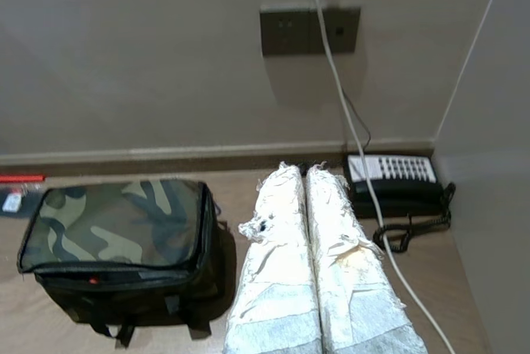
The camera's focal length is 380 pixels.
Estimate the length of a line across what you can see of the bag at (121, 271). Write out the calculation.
Real size ~ 30.5 cm
Endpoints: (115, 183), (127, 341)
Size in pixels = sqrt((127 - 115)**2 + (341 - 183)**2) = 158 px
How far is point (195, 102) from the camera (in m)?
0.813
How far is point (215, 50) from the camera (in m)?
0.717
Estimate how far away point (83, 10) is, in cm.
65.3
